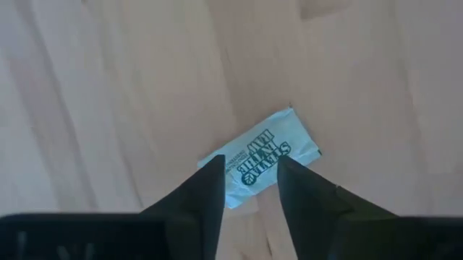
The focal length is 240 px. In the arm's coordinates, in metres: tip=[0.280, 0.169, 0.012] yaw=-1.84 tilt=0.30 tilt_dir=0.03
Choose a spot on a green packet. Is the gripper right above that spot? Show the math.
Green packet: pixel (277, 138)
Spot straight below the gripper: (254, 164)
Gap right in the image ≈ 0.012 m
Gap up in the image ≈ 0.014 m
Image right, in the arm's axes = (cos(yaw), sin(yaw)) = (cos(-1.84), sin(-1.84)) = (-0.266, -0.964)
Image up, in the arm's axes = (-sin(yaw), cos(yaw)) = (0.964, -0.266)
Move = gap right · image right + gap up · image up = 0.012 · (-0.266, -0.964) + 0.014 · (0.964, -0.266) = (0.010, -0.015) m
Target = tip + move = (0.280, 0.169) + (0.010, -0.015) = (0.290, 0.154) m
Distance to move = √(0.010² + (-0.015)²) = 0.018 m
Lined up (within 0.02 m)? 0.018 < 0.02, so yes
